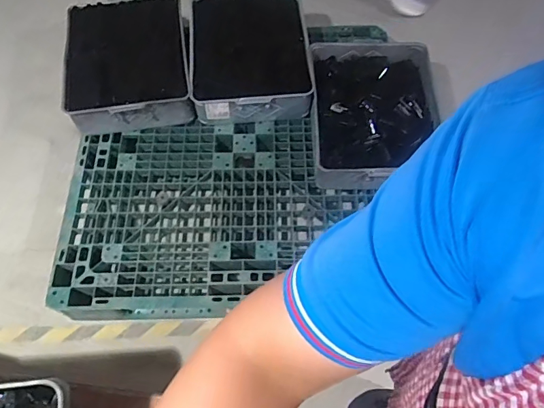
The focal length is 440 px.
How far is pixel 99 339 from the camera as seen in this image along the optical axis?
1.24m

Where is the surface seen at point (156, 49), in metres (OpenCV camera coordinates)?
(-0.354, -0.470, 1.346)

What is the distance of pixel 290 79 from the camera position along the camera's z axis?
1399 mm

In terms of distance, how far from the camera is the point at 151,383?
4.066ft

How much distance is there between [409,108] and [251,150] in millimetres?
490

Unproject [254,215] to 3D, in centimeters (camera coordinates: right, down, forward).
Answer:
(-5.1, 3.3, 131.1)

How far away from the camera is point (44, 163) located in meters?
1.50

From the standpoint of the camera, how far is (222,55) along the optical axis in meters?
1.36

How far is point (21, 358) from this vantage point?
1230 mm

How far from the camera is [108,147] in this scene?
1.36 meters

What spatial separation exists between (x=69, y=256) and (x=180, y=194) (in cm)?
35.4

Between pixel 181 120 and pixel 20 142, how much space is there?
629 millimetres

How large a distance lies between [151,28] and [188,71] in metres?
0.17

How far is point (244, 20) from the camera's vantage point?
1.35 metres

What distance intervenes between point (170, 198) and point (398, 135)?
68.7 cm

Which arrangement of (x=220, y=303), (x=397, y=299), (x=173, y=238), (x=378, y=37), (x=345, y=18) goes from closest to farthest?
(x=397, y=299)
(x=220, y=303)
(x=173, y=238)
(x=378, y=37)
(x=345, y=18)

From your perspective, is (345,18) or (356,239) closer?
(356,239)

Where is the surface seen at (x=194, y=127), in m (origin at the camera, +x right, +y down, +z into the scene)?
(-0.244, -0.240, 1.388)

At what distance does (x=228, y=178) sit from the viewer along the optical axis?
1.34 metres

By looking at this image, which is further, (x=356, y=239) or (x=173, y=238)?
(x=173, y=238)

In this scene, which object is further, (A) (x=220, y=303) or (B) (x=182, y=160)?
(B) (x=182, y=160)

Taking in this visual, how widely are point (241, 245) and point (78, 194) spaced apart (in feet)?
1.66

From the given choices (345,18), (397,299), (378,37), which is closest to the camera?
(397,299)
